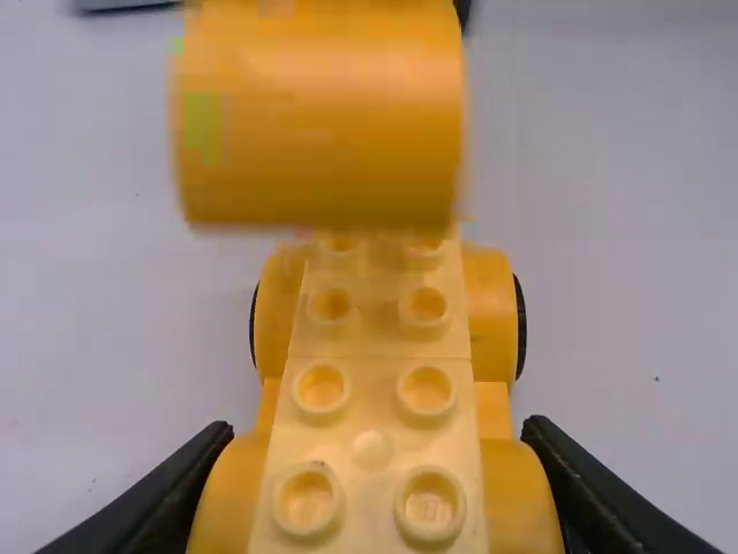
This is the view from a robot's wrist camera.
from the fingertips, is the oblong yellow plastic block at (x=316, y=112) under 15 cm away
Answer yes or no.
yes
